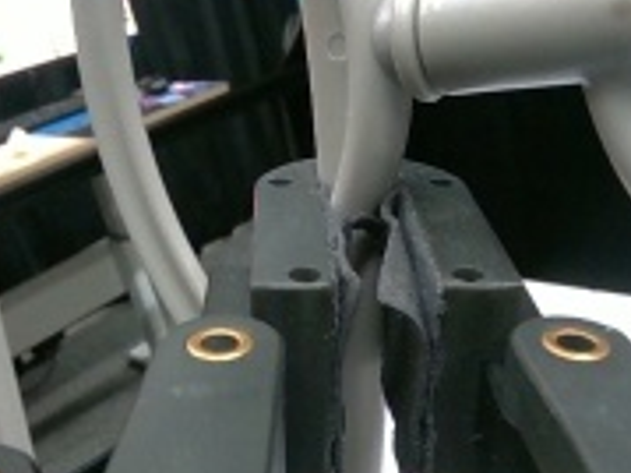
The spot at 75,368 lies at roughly 7.1 ft from the camera.
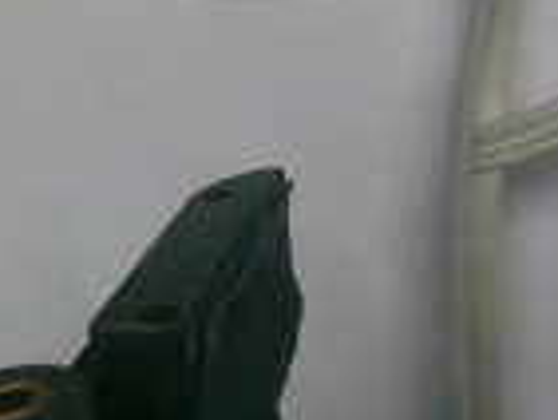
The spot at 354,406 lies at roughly 0.5 ft from the camera.
